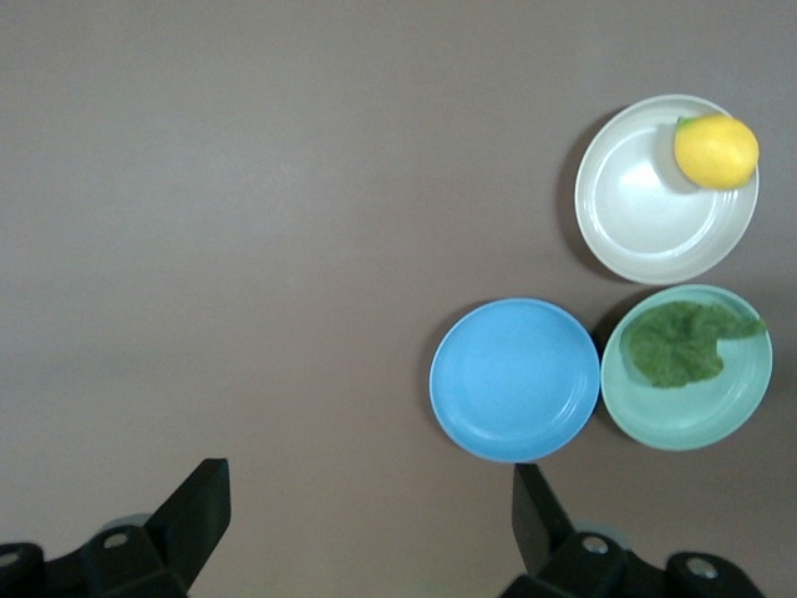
Moving forward 20 inches along where it's aimed, does the hand stay short of the blue plate at (513,380)? True or false?
Answer: false
How far across, left or right, is the blue plate at (513,380) from the jaws? [inches] No need to be exact. Reply in plain English.
Answer: Taken left-right from the claw, the blue plate at (513,380) is located 6 inches to the right.
